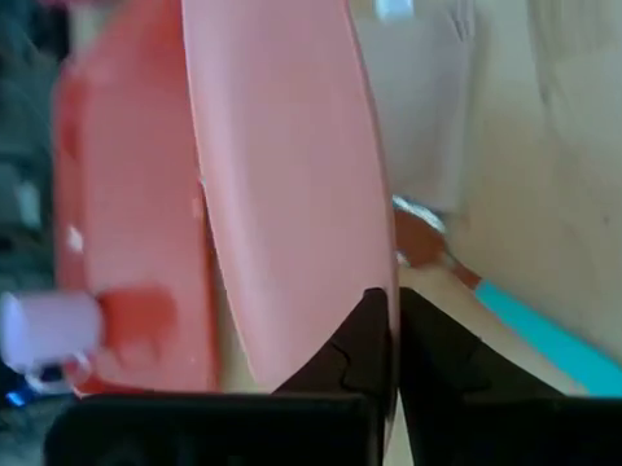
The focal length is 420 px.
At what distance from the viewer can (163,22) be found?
0.47 meters

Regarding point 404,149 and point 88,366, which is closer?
point 404,149

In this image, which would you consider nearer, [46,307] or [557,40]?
[557,40]

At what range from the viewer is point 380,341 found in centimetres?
7.3

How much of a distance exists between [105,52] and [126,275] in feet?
0.97

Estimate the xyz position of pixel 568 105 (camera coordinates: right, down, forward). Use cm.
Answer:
(13.1, -6.5, 20.6)

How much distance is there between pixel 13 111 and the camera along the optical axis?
3414 mm

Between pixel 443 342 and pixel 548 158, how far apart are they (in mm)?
179

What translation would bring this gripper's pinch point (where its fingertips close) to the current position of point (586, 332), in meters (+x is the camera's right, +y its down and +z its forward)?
(0.114, 0.027, 0.081)

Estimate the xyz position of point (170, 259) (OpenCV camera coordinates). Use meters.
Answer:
(-0.144, 0.028, 0.441)

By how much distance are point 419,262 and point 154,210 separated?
0.33 m

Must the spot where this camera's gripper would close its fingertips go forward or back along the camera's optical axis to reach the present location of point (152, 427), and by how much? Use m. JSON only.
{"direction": "back", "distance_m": 0.073}

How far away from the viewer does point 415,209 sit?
0.813 ft

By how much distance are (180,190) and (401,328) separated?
395 mm

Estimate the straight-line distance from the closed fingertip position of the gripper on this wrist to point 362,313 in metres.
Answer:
0.02

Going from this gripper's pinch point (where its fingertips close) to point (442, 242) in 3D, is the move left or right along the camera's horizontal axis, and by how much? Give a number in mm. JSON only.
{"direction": "right", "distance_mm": 60}

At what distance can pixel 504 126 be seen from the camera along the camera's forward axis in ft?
0.74

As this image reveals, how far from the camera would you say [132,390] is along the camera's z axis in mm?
464

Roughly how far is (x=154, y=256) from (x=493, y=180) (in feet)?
1.19

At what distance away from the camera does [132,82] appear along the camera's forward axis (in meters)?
0.53

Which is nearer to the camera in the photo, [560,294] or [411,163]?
[560,294]

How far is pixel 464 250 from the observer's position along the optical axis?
23.4 cm

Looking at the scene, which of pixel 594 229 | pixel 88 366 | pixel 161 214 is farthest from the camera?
pixel 88 366

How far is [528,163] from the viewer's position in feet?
0.71

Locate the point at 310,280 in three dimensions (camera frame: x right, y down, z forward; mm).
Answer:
(0, 17, 155)

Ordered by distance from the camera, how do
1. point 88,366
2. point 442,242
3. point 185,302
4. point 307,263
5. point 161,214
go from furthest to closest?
point 88,366
point 161,214
point 185,302
point 442,242
point 307,263

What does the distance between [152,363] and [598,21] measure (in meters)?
0.46
